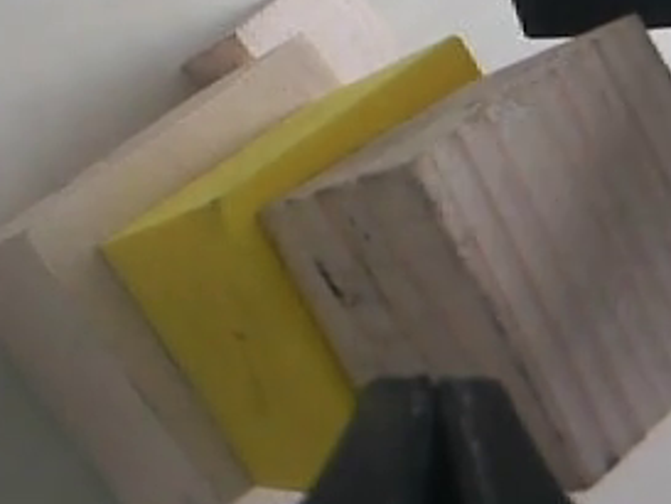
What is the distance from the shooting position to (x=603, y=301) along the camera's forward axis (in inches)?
5.32

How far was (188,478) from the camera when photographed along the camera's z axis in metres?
0.26

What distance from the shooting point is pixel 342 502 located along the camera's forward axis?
0.09m

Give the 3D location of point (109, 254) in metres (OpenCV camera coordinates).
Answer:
(-0.045, 0.000, 0.245)

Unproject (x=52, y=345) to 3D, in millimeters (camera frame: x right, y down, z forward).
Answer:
(-63, 20, 279)

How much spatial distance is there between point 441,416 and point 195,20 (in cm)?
25.6

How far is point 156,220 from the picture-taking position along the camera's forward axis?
226mm

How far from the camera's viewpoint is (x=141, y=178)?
25.5 centimetres

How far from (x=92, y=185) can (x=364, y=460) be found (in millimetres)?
163

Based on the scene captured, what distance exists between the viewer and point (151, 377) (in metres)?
0.25

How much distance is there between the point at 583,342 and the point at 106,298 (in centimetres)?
13.8

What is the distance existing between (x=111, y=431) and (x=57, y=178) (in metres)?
0.07

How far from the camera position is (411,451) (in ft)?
0.33

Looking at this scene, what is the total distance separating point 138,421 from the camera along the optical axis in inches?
10.35

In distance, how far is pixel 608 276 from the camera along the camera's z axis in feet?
0.45

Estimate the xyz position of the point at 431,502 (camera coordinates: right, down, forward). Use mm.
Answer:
(8, 20, 99)

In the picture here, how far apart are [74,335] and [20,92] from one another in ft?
0.29
